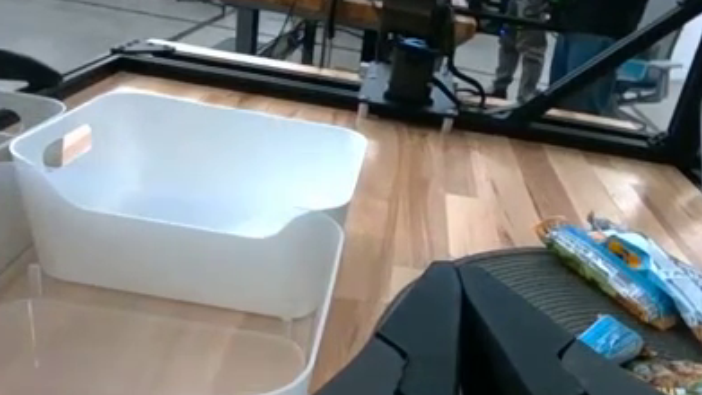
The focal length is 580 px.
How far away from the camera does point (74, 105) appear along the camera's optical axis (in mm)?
606

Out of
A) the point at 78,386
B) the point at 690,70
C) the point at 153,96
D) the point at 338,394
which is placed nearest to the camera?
the point at 338,394

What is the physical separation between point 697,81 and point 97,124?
59.1 centimetres

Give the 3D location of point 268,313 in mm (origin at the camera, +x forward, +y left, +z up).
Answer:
(358, 49, -70)

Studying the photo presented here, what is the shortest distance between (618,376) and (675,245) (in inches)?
19.91

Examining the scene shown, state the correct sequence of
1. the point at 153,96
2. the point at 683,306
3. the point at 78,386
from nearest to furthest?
1. the point at 78,386
2. the point at 683,306
3. the point at 153,96

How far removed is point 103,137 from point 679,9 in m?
0.57

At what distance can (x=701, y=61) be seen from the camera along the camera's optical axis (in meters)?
0.59

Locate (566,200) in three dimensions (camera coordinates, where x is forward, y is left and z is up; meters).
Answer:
(0.559, -0.215, -0.003)

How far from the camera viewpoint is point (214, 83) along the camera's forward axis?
72.1 cm

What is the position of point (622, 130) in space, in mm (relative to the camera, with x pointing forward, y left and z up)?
(701, -342, 85)

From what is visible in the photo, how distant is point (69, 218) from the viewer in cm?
34.4

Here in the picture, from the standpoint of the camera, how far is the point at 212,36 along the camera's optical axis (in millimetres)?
3121

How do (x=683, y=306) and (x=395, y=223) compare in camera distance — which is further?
(x=395, y=223)

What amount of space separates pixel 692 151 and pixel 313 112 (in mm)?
447

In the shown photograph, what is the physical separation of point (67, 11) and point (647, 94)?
2999mm

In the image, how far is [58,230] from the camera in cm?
35.1

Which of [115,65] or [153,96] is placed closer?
[153,96]

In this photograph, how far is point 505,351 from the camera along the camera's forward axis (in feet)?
0.23

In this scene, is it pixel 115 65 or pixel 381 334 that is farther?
pixel 115 65

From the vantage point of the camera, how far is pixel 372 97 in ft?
2.32

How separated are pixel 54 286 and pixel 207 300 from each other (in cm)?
9.3

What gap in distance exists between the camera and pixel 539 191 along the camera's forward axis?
0.57 meters
